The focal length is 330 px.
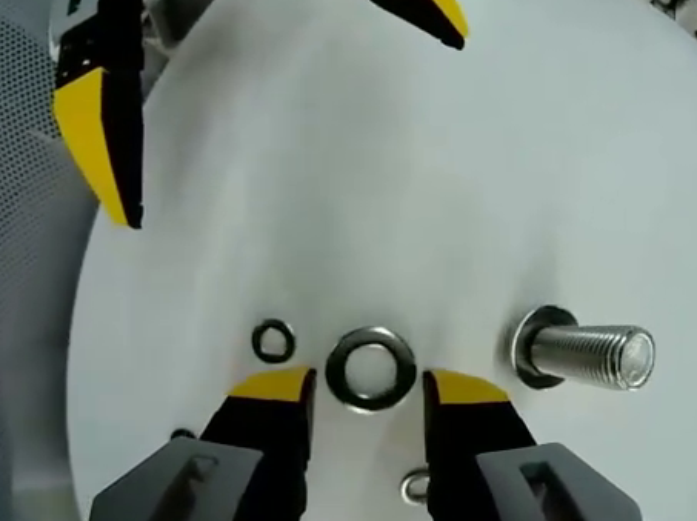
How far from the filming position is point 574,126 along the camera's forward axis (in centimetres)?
14.1

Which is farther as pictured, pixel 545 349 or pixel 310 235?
pixel 310 235

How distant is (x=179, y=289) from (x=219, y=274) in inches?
0.88

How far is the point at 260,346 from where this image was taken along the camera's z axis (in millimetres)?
130

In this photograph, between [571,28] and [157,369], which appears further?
[571,28]

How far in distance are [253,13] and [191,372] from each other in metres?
0.219

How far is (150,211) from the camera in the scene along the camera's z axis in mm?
144

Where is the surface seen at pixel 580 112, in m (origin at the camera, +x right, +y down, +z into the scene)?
(0.138, -0.084, 0.142)

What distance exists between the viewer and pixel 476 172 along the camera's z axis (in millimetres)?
139

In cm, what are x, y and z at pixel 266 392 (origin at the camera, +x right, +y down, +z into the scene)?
(-2.4, 4.0, 9.0)

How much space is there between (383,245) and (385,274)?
0.48 inches

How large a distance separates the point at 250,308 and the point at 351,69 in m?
0.130

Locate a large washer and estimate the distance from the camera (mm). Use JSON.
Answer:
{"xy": [371, 369], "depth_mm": 127}

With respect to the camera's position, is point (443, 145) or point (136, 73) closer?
point (136, 73)

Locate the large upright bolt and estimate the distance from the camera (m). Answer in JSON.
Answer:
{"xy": [583, 355], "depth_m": 0.078}

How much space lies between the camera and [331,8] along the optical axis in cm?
16.2

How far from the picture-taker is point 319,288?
0.134 metres

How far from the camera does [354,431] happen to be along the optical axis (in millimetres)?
123

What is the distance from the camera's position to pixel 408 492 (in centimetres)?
11.6
